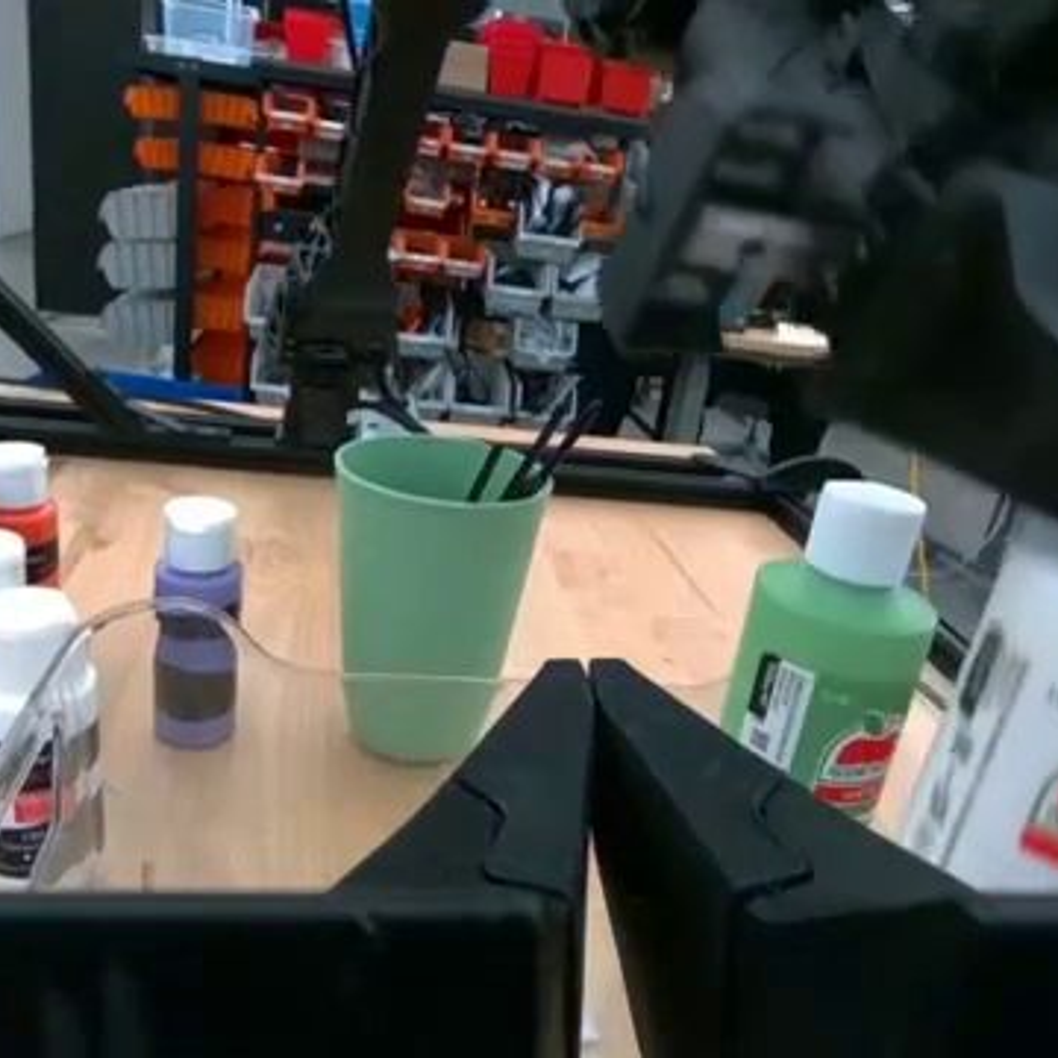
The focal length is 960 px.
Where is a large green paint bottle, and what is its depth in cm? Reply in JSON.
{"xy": [841, 627], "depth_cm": 24.7}
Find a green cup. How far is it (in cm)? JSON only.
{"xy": [436, 548], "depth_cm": 34.2}
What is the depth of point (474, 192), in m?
2.12
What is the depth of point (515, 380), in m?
2.29
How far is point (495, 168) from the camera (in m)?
2.11
